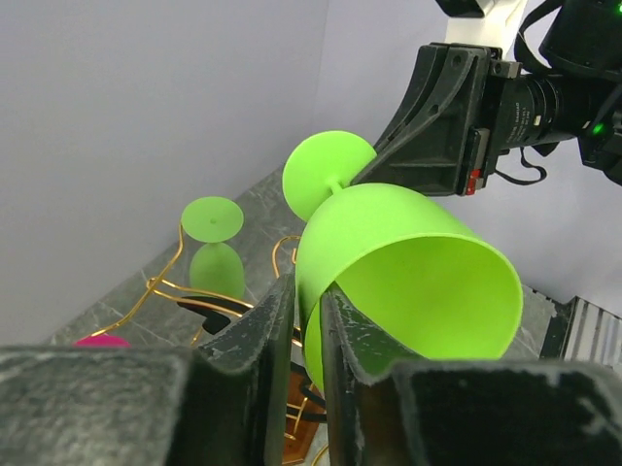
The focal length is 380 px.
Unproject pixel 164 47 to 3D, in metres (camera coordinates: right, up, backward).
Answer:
(-0.206, 0.268, -0.536)

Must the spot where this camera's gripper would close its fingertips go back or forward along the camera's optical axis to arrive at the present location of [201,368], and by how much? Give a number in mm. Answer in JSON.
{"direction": "back", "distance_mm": 114}

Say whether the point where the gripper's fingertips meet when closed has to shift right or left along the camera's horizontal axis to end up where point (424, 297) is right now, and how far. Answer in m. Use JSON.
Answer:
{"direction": "right", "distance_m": 0.055}

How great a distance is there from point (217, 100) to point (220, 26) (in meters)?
0.123

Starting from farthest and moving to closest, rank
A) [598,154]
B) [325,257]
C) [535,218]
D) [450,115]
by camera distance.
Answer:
1. [535,218]
2. [598,154]
3. [450,115]
4. [325,257]

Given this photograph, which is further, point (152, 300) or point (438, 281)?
point (152, 300)

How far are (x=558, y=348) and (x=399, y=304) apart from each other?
72.0 centimetres

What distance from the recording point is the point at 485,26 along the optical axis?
0.252 meters

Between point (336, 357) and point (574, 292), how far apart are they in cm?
91.4

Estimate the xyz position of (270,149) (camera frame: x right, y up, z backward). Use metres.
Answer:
(-0.093, 0.205, -0.903)

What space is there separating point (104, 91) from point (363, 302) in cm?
48.1

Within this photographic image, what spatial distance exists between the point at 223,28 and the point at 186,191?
0.299m

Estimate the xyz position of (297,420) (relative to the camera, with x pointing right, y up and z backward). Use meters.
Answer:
(-0.017, -0.268, -0.547)

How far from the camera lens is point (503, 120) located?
0.848 feet

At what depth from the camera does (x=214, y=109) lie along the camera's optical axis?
0.683 metres

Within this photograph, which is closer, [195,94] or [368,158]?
[368,158]

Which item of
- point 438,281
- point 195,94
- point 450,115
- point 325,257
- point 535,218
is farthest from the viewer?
point 535,218

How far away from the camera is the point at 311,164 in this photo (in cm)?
27.0

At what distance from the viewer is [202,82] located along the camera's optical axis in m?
0.628

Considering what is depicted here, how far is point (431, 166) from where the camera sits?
276 millimetres

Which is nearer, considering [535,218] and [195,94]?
[195,94]

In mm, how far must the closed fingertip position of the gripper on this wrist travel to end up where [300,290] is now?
6

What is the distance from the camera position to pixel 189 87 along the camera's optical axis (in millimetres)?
613

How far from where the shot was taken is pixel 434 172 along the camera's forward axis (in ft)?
0.939

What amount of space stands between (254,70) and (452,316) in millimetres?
662

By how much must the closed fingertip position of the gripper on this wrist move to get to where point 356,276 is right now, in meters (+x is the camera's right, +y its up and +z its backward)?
(0.022, -0.002, -0.045)

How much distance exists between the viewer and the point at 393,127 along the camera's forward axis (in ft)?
0.919
